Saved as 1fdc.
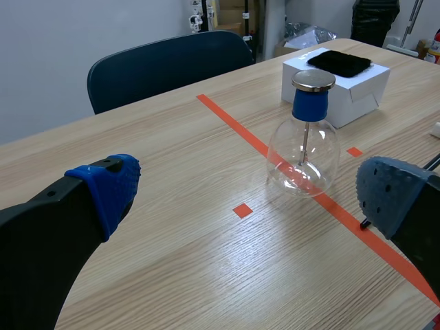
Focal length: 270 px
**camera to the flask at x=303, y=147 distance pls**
0.322 meters

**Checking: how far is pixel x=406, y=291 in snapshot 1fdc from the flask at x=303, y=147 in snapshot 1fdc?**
0.183 meters

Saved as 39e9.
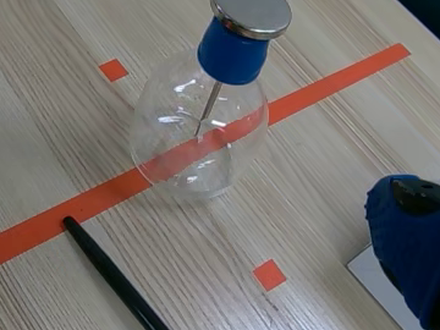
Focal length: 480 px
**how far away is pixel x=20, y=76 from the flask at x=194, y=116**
0.171 meters

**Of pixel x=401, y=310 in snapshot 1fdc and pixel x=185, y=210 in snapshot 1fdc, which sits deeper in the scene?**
Pixel x=185, y=210 in snapshot 1fdc

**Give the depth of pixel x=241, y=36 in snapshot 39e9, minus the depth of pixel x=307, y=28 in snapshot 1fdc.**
-2.045 meters

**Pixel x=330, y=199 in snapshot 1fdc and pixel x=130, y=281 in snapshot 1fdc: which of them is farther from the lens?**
Pixel x=330, y=199 in snapshot 1fdc

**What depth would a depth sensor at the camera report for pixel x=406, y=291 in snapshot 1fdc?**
0.272 meters

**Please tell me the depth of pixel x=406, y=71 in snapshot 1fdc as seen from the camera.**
0.633 meters

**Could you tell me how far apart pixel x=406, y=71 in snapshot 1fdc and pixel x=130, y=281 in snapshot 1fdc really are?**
0.727 meters

